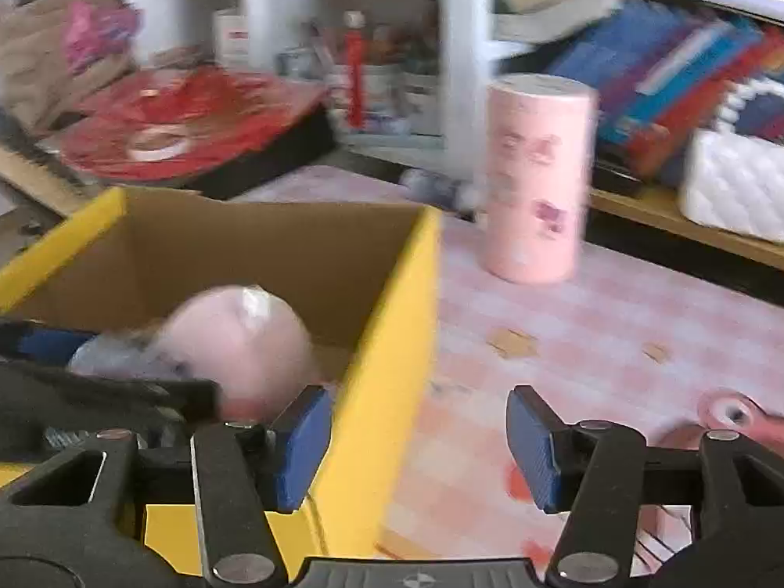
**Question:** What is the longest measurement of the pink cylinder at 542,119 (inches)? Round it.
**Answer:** around 7 in

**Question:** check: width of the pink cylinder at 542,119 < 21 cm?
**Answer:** yes

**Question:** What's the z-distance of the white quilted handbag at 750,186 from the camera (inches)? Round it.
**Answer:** About 18 in from the camera.

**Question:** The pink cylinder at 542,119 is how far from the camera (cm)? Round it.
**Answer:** Around 42 cm.

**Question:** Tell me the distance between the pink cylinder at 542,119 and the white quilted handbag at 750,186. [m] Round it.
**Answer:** Approximately 0.21 m.

